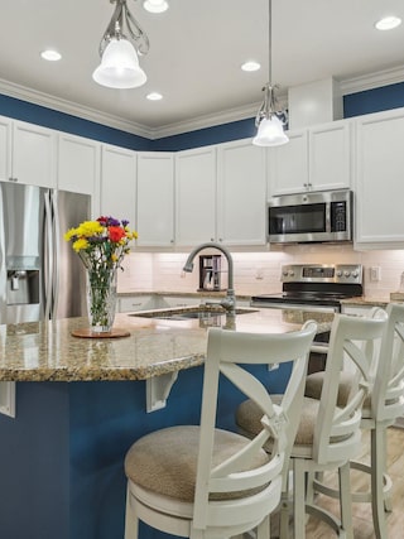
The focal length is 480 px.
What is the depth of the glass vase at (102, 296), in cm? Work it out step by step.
Opposite edges: (102, 268), (102, 332)
Real size ~ 23.5 cm
Apparent size = 332 - 268 = 64 px
Distance = focal length * real size / apparent size = 480 * 23.5 / 64 = 176.2 cm
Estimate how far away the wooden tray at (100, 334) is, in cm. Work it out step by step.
Opposite edges: (70, 333), (130, 334)
Real size ~ 22.4 cm
Apparent size = sqrt((130 - 70)**2 + (334 - 333)**2) = 60 px
Distance = focal length * real size / apparent size = 480 * 22.4 / 60 = 179.2 cm
